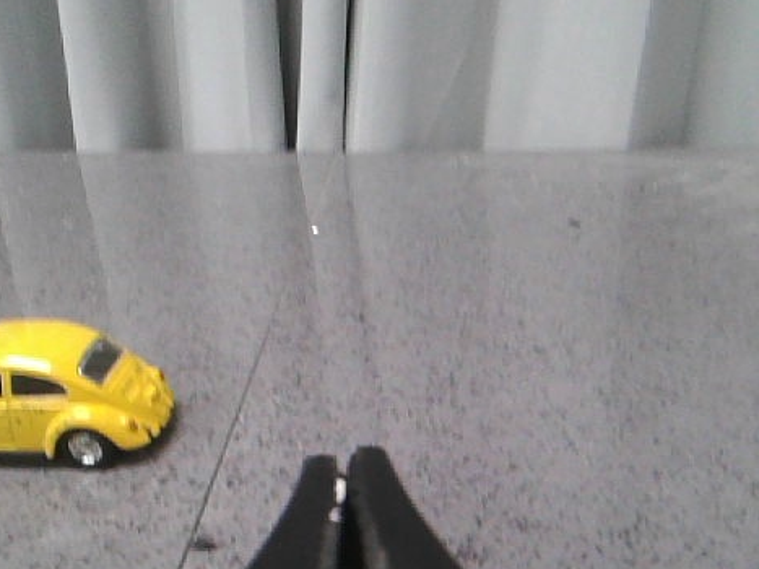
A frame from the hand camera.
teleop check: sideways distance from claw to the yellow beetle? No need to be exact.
left 11 cm
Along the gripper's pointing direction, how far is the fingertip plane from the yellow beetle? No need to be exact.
roughly 15 cm
